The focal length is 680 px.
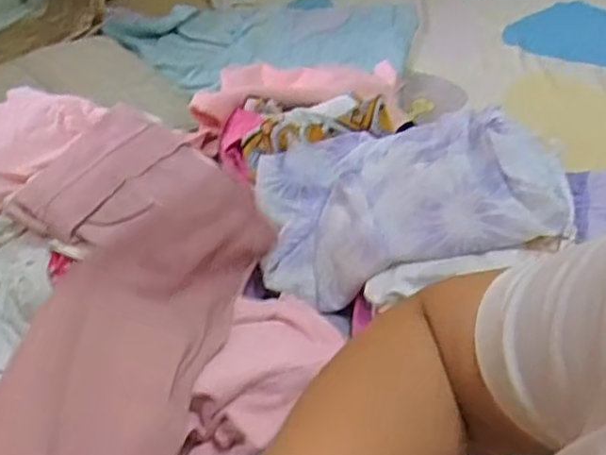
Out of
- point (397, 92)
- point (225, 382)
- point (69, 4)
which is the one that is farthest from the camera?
point (69, 4)

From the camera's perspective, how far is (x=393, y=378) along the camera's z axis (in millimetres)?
354

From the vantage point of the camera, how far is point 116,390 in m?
0.51

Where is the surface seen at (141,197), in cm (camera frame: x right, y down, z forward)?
(-17.9, -3.3, 73.2)

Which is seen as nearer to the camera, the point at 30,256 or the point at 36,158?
the point at 30,256

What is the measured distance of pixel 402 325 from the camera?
370 millimetres

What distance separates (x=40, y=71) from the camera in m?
1.15

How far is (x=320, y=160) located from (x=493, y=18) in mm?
784

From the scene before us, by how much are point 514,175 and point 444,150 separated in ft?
0.29

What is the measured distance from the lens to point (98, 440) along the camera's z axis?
1.579 feet

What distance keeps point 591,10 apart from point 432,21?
0.955ft

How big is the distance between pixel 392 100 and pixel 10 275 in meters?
0.72

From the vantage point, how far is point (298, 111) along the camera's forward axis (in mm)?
866

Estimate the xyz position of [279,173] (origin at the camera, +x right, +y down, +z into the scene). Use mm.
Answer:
(-29, -62, 781)

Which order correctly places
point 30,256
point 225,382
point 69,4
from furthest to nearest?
1. point 69,4
2. point 30,256
3. point 225,382

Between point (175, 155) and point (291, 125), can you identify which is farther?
point (291, 125)

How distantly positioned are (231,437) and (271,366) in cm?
6.9

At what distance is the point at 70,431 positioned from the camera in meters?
0.48

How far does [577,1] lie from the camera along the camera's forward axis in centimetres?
137.8

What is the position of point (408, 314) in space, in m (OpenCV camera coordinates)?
(0.056, 0.047, 0.373)

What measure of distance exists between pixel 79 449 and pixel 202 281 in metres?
0.24

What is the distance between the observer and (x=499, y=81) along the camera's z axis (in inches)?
53.28

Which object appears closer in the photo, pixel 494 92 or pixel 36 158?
pixel 36 158
